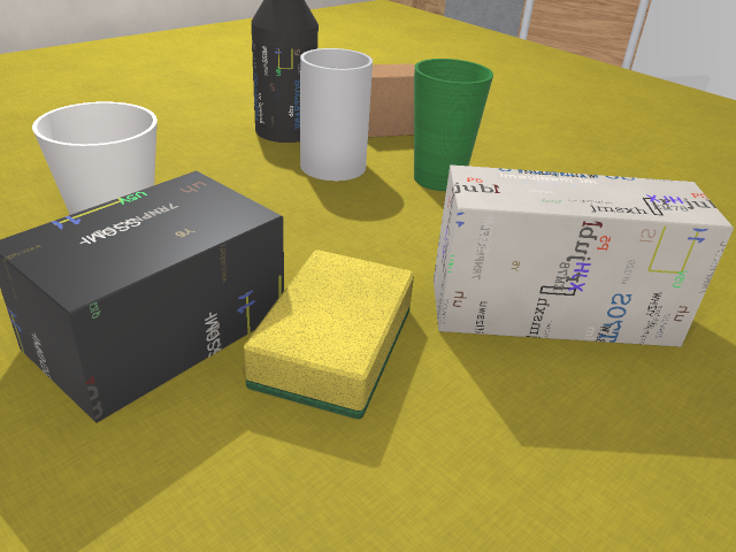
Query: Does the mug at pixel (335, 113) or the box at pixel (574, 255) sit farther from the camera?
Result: the mug
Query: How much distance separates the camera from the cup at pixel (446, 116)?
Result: 568 mm
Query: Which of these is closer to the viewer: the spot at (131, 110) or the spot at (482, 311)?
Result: the spot at (482, 311)
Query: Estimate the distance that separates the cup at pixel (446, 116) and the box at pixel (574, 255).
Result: 216 mm
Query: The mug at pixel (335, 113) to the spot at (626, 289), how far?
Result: 300 mm
